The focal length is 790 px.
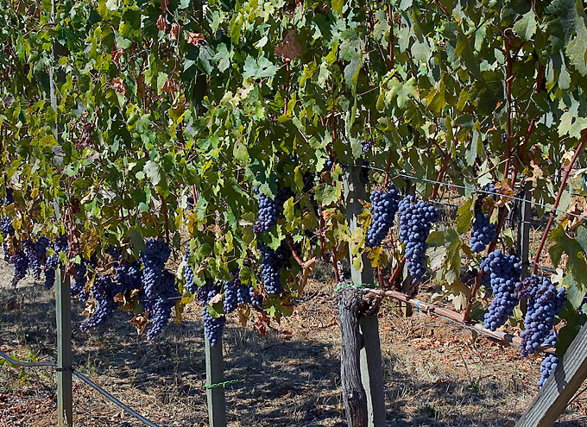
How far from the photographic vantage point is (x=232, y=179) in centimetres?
285

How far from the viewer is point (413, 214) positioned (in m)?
2.22

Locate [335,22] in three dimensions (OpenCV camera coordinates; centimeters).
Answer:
(13, -58, 241)

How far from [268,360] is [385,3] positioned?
13.7ft

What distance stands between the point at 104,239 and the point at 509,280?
83.6 inches

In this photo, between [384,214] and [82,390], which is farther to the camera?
[82,390]

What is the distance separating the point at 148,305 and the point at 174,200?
695mm

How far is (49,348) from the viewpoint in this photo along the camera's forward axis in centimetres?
618

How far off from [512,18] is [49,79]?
2.92 m

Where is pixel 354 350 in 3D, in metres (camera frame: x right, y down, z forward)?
(0.20, 0.46, 2.66)

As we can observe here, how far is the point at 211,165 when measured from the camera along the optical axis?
113 inches

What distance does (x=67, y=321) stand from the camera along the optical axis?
4.55m

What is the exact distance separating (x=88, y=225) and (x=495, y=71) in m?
2.38

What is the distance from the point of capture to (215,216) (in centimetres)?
322

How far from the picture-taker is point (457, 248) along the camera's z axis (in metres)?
2.06

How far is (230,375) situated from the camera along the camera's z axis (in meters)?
5.76

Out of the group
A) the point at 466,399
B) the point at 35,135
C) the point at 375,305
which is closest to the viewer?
the point at 375,305

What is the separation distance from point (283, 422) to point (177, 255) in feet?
5.74

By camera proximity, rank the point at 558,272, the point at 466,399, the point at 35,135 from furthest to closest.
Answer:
the point at 466,399
the point at 35,135
the point at 558,272

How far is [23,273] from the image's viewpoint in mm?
4943

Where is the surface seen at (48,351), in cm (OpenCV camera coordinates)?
(-192, 108, 614)

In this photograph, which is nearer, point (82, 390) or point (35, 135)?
point (35, 135)

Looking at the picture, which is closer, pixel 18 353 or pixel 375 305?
pixel 375 305
